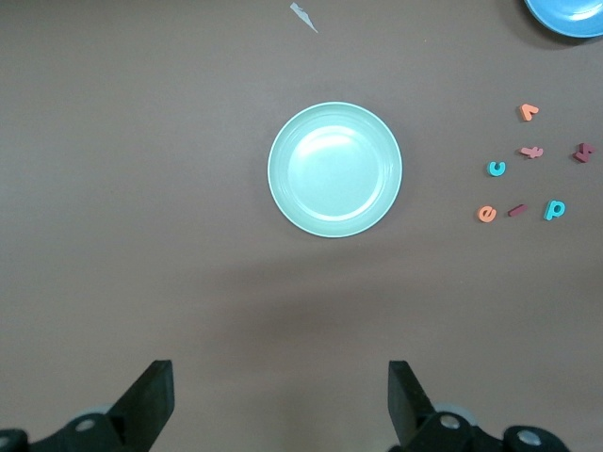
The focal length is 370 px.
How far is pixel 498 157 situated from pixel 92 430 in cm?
60.6

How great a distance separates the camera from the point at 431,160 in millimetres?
560

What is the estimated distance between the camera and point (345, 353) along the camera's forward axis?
603mm

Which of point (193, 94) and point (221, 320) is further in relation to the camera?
point (221, 320)

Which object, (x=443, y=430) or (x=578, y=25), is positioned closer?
(x=443, y=430)

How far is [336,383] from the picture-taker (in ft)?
2.001

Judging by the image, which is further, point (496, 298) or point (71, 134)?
point (496, 298)

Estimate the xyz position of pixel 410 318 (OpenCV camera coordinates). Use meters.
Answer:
(0.173, 0.145, 0.595)

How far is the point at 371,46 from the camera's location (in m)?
0.535

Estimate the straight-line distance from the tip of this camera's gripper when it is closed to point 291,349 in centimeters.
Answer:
45.7

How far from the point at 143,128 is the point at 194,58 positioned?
12.9cm

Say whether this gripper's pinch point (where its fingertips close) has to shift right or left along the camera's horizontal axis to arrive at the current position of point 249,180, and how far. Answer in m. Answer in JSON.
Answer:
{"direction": "left", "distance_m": 0.075}

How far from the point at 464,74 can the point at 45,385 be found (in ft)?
2.747

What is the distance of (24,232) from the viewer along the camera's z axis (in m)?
0.571

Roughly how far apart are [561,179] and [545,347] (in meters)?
0.279

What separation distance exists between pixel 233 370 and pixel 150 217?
11.20 inches

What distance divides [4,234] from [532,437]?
28.24 inches

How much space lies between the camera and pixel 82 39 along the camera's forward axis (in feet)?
1.738

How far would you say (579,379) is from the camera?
0.613 meters

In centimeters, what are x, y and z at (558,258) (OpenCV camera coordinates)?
(40.9, 4.6, 58.3)

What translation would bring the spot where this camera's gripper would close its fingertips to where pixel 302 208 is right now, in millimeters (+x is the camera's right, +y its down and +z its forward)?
(8, -95, 394)

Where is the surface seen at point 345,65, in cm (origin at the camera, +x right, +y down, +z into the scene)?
(6.0, -24.4, 53.8)

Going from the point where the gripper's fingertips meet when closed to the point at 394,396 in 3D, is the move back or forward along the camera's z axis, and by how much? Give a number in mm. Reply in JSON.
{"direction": "back", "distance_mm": 23}

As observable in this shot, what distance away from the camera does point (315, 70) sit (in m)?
0.539

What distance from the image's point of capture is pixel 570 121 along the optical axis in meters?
0.552
